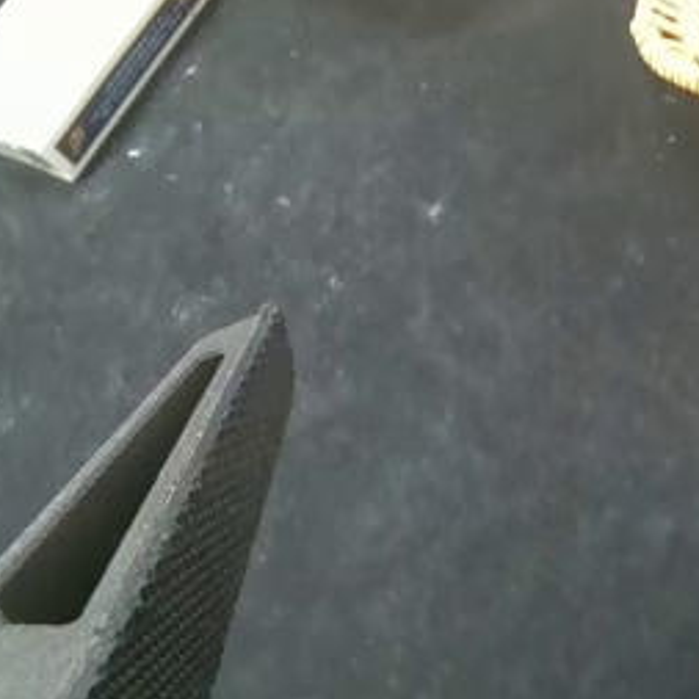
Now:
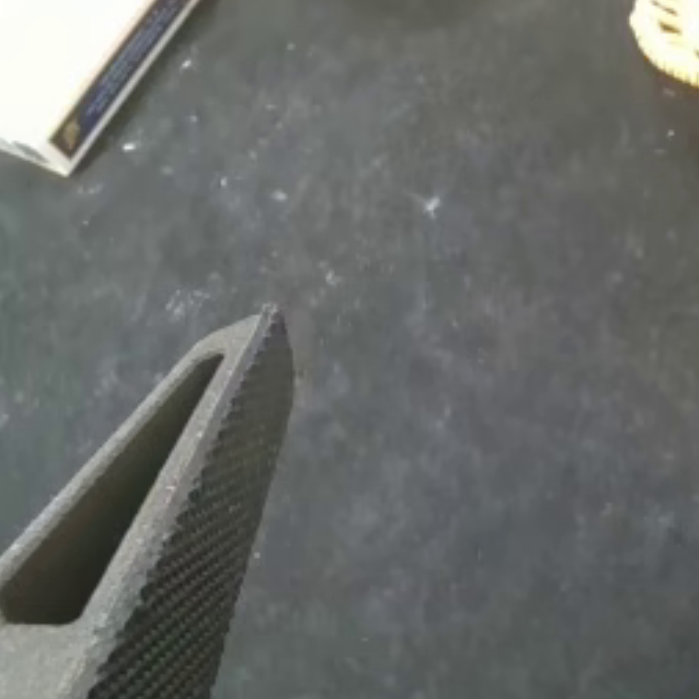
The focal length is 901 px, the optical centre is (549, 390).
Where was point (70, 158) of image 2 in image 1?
[75, 164]
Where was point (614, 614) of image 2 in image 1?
[616, 616]
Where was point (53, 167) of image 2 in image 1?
[59, 173]
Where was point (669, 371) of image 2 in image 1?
[670, 375]
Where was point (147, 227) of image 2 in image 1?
[152, 233]
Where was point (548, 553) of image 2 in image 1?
[550, 556]
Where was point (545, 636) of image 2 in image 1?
[547, 638]
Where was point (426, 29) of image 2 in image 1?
[429, 36]
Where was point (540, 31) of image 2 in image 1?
[541, 38]
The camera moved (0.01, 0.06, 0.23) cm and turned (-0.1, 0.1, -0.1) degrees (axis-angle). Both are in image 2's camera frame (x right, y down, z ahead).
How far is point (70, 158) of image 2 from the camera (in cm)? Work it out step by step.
Same point in image 1: (75, 164)
Lens distortion: small
Without the rotation = (75, 164) rotated by (0.1, -0.1, 0.1) degrees = (73, 161)
Parallax in x = 73 − 70 = 3 px, too small to triangulate
Depth ≈ 29.8 cm
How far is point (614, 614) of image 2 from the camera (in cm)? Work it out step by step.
Same point in image 1: (616, 616)
Lens distortion: small
Without the rotation = (616, 616) rotated by (0.1, -0.1, 0.1) degrees = (614, 614)
Parallax in x = 614 − 614 = 0 px, too small to triangulate
Depth ≈ 21.1 cm
